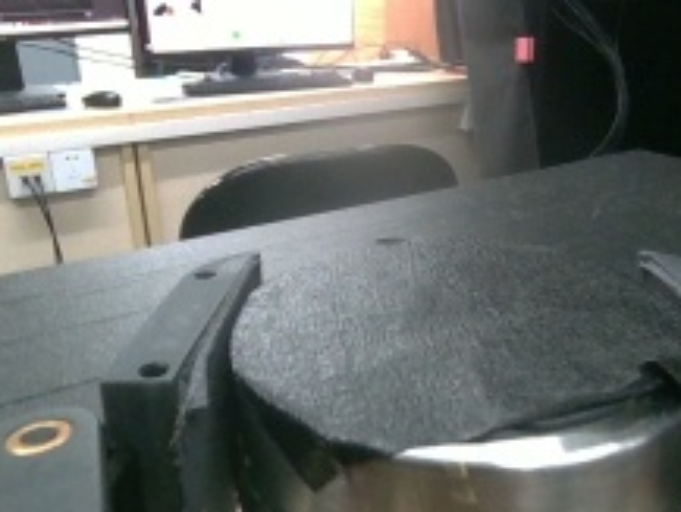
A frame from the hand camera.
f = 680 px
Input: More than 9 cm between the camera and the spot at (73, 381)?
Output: Yes.
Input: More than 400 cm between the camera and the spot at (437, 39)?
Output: No.
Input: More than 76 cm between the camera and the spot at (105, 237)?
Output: Yes.
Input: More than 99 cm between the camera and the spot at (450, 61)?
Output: Yes.
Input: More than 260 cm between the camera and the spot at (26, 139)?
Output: No.
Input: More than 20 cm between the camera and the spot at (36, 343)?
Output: Yes.
